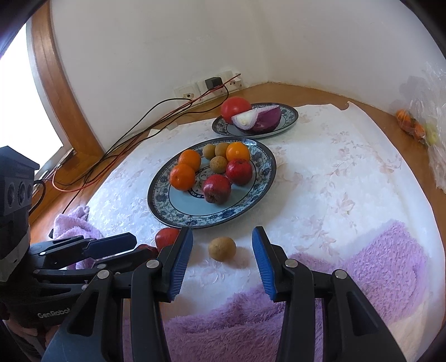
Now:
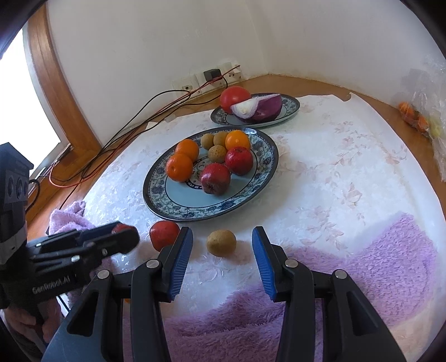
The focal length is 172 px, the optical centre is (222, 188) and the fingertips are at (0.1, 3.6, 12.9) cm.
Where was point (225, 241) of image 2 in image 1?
[225, 248]
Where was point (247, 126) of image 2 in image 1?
[247, 137]
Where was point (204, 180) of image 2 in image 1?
[206, 191]
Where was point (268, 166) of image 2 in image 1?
[266, 177]
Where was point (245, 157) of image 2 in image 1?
[245, 169]
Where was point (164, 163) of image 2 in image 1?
[167, 172]
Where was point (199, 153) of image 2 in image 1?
[201, 162]
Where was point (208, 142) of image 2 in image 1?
[210, 153]
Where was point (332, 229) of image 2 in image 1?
[325, 237]
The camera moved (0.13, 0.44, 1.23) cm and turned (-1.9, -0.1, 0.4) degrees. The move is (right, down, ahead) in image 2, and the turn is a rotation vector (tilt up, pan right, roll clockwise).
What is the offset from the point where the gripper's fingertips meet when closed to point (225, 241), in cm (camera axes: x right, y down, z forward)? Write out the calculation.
In image 1: (225, 248)
Lens distortion: small
Without the rotation = (225, 248) rotated by (1.9, 0.1, -0.4) degrees = (226, 242)
Parallax in x = 226 - 225 = 1 px, too small to triangulate
Depth by eye: about 12.7 cm
Right of the camera: about 0.2 cm
Down from the camera: about 4.1 cm
From the fingertips = (right, down, depth) - fingertips = (0.2, 4.1, 12.7) - (0.1, 3.6, 12.9) = (0.1, 0.5, -0.2) cm
Between the fingers? yes
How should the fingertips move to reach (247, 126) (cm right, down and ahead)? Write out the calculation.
In image 1: (247, 137)
Lens distortion: small
Without the rotation = (247, 137) rotated by (1.9, 0.1, -0.4) degrees = (247, 131)
Parallax in y = 131 - 126 = 5 px, too small to triangulate
Depth by eye: about 25.0 cm
Right of the camera: about 3.9 cm
Down from the camera: about -9.4 cm
From the fingertips = (right, down, depth) - fingertips = (3.9, -9.4, 25.0) - (0.1, 3.6, 12.9) = (3.8, -13.0, 12.1) cm
Between the fingers? no
